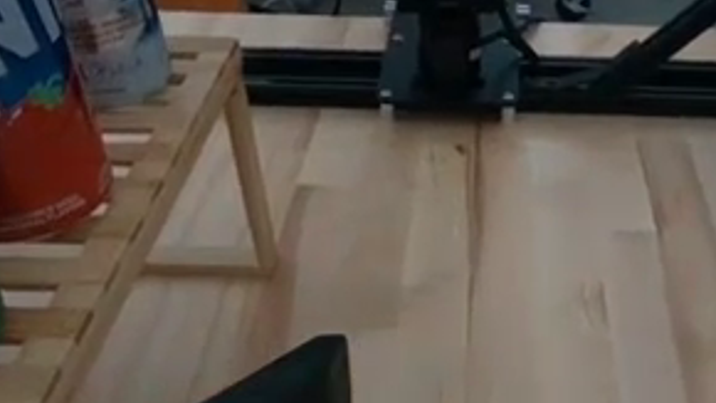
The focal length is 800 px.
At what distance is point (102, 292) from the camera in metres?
0.322

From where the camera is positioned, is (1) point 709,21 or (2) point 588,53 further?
(2) point 588,53

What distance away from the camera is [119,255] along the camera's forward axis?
0.338 m

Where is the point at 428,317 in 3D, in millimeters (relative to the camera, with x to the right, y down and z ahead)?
(47, 76, 527)

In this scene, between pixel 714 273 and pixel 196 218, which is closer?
pixel 714 273

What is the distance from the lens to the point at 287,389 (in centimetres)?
8.7

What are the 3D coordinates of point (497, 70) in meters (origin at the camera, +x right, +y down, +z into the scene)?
(0.128, -0.119, 0.726)

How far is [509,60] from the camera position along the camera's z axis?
0.736 m

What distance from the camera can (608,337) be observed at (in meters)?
0.496

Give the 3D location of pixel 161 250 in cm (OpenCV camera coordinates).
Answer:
(-13.3, 3.6, 59.9)

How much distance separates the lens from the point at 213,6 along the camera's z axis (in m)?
2.340

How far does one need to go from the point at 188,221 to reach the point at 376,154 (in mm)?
158

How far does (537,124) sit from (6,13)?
49.4 centimetres

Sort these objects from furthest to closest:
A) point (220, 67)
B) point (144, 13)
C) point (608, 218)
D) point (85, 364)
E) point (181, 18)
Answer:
point (181, 18) → point (608, 218) → point (220, 67) → point (144, 13) → point (85, 364)

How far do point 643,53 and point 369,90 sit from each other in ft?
0.811

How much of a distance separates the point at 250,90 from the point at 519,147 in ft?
0.814

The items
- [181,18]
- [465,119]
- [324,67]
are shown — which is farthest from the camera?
[181,18]

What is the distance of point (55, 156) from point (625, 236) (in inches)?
15.65

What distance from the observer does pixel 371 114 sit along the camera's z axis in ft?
2.403

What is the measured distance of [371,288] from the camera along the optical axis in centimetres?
55.4

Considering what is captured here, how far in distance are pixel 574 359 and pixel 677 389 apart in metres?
0.067

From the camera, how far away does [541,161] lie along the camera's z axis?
0.659 m

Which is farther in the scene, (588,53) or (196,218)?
(588,53)
